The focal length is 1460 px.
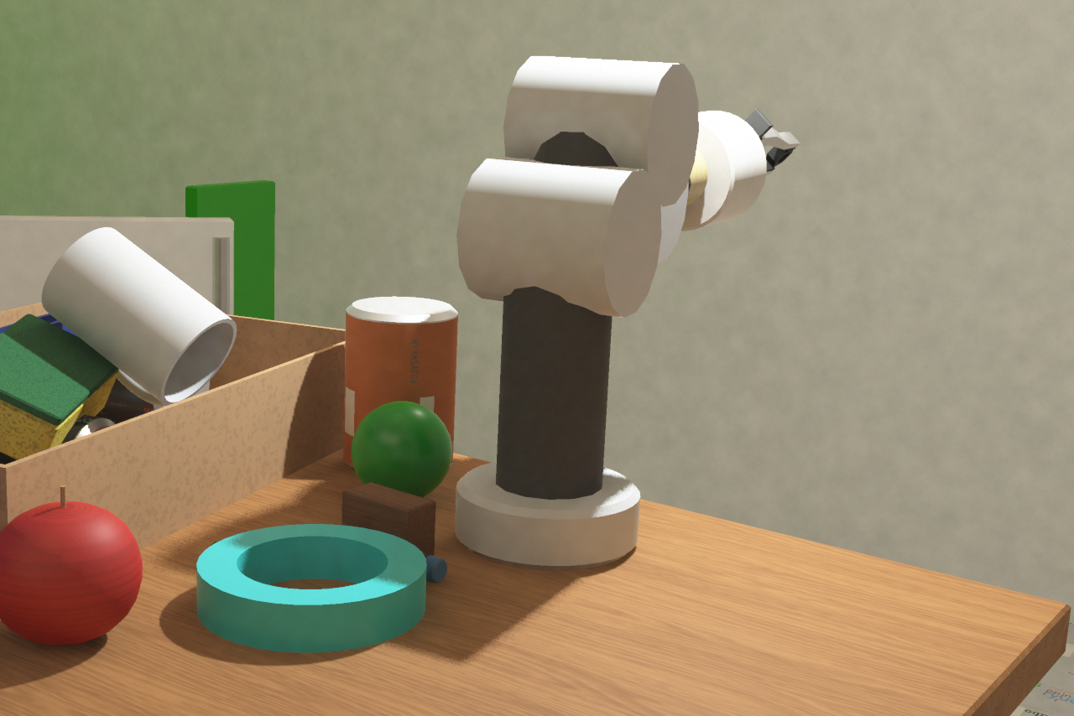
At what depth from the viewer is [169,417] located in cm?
82.1

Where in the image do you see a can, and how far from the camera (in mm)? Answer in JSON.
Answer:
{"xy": [398, 359], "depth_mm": 937}

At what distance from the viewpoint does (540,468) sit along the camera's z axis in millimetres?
816

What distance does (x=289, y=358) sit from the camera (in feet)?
3.51

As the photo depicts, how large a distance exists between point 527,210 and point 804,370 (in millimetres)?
2584

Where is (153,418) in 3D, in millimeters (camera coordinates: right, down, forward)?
(-212, 34, 807)

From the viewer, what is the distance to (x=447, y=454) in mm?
900

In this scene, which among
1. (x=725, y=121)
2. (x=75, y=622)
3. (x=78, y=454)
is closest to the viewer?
(x=75, y=622)

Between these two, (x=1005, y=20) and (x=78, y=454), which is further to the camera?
(x=1005, y=20)

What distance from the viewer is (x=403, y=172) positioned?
3.72 m

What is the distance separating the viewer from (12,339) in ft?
2.84

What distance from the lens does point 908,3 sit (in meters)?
3.05

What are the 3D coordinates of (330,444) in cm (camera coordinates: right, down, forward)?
(-14.2, 6.0, 100.5)

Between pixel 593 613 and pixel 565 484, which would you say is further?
pixel 565 484

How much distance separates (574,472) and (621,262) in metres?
0.12

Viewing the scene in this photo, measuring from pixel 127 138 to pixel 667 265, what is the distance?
1.69 metres

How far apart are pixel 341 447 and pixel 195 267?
1445mm

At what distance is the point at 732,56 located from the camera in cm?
324.9
